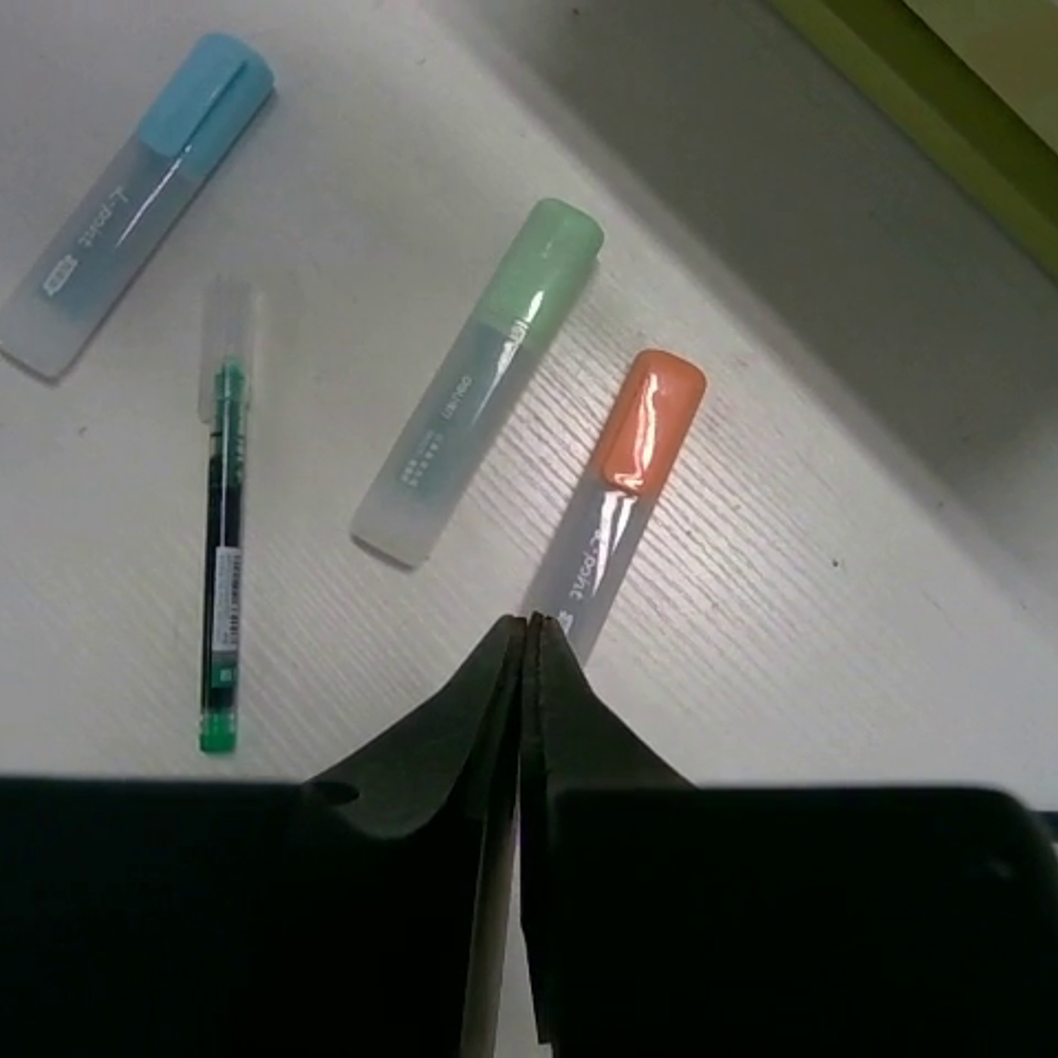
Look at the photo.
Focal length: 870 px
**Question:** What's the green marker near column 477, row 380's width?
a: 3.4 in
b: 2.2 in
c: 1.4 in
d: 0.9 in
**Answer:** d

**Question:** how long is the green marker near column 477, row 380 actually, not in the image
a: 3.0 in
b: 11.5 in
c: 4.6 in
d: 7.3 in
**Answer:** c

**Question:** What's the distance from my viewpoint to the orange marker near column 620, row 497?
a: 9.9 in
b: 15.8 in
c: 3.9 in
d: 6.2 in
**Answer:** a

